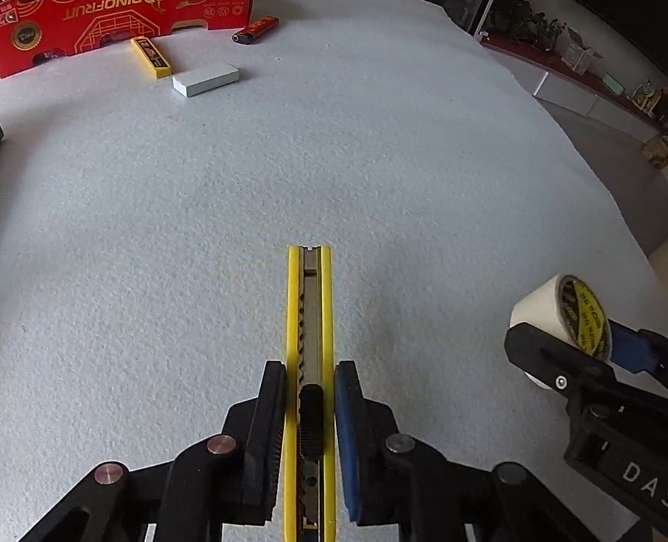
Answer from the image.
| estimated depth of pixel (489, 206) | 248 mm. |
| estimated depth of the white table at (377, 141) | 256 mm. |
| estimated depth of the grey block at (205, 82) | 244 mm. |
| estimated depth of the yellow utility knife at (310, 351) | 121 mm. |
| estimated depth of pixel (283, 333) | 164 mm. |
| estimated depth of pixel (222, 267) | 175 mm. |
